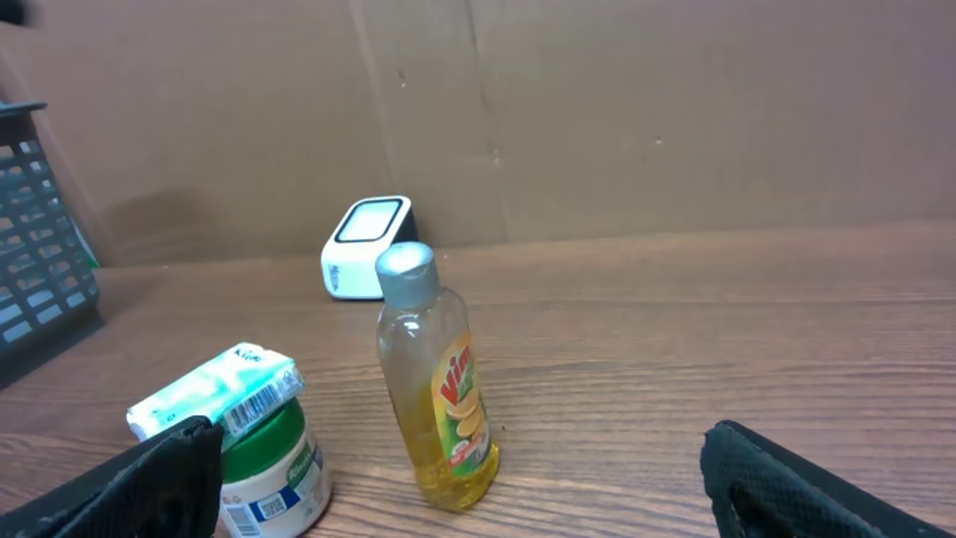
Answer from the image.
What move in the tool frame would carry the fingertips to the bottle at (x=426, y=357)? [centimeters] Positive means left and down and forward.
[+2.6, +7.8, +14.0]

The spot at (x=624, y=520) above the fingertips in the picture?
no

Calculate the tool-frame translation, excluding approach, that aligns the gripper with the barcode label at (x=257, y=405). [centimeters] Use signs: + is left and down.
[+12.0, +10.9]

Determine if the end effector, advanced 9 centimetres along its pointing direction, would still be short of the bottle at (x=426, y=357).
yes

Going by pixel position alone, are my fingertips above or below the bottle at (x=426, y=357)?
below

